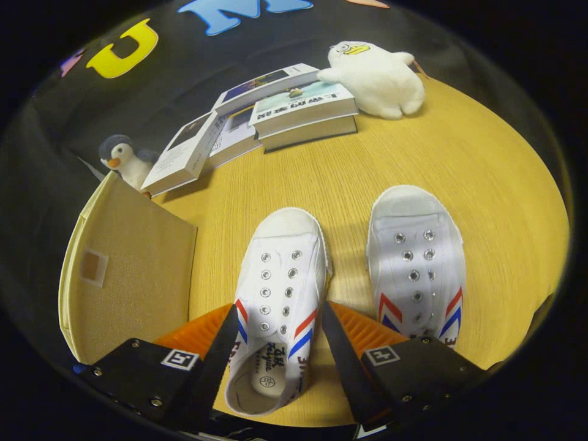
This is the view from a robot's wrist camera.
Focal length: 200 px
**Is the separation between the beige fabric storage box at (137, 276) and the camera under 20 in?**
yes

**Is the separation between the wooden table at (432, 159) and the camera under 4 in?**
no

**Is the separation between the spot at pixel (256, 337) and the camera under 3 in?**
no

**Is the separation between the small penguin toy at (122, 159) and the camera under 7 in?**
no

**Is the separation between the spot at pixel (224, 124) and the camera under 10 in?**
no

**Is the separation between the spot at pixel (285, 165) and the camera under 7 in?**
no

